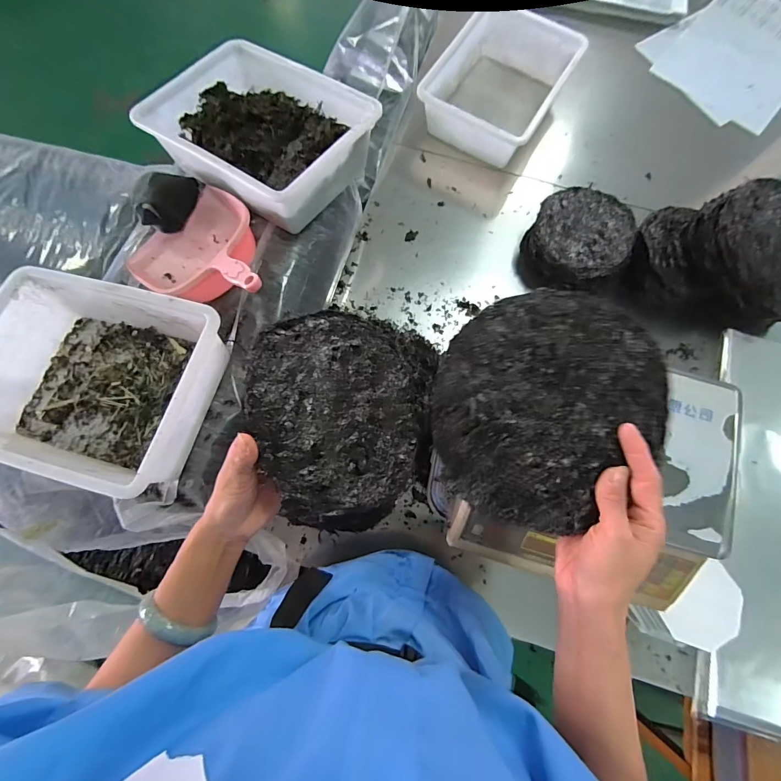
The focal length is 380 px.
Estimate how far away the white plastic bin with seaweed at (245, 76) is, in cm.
69.6
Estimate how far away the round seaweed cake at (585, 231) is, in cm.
83.8
